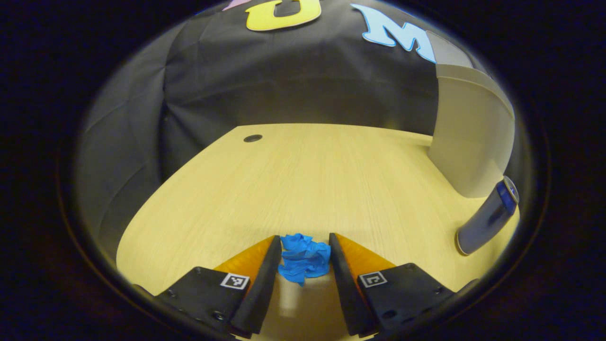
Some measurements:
[INFO] the wooden desktop seen at (284, 180) distance to camera: 0.267 m
[INFO] the blue crumpled paper seen at (303, 260) distance to camera: 0.123 m
[INFO] the surface at (280, 220) distance to camera: 0.195 m
[INFO] the surface at (235, 160) distance to camera: 0.333 m
[INFO] the surface at (336, 214) distance to camera: 0.199 m
[INFO] the surface at (352, 228) distance to camera: 0.178 m
[INFO] line length the wooden desktop seen at (284, 180) to the surface at (339, 79): 0.416 m
